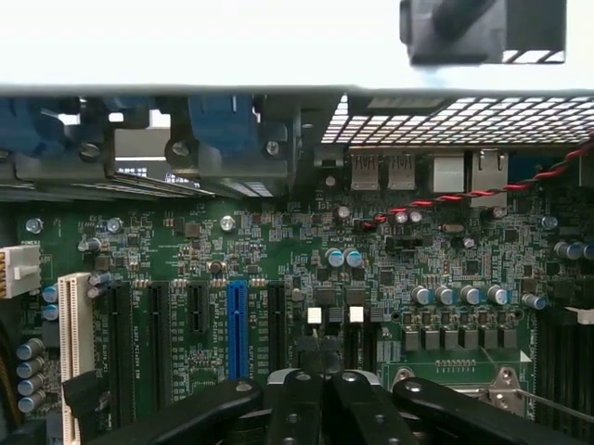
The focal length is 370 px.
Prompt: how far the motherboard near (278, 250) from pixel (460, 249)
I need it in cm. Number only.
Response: 9.7

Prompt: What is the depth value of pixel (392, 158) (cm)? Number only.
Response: 17.4

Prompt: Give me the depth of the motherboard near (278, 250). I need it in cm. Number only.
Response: 19.2

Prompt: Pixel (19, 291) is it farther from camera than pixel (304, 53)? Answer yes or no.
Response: Yes

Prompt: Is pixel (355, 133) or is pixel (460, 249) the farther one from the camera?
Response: pixel (460, 249)

